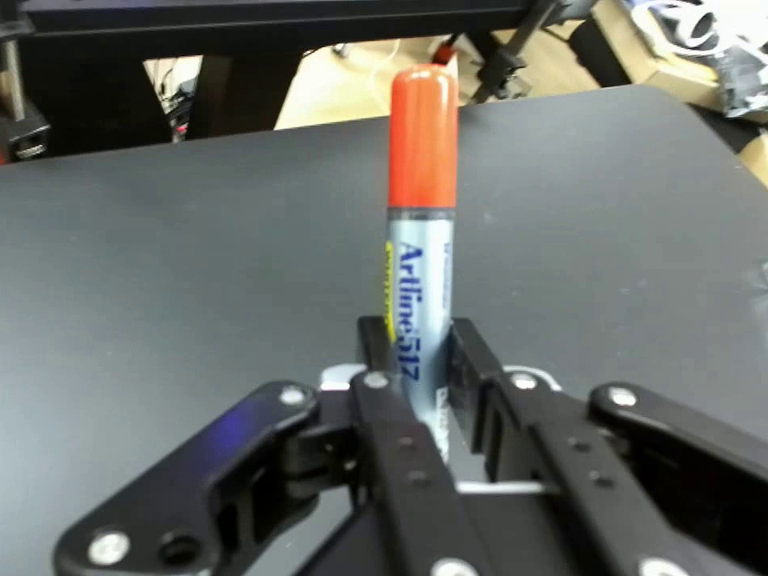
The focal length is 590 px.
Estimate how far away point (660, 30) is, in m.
1.43
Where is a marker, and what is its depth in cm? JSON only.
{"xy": [426, 93], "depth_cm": 14.9}
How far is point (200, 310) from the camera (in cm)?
33.9
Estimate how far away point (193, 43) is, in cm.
40.0
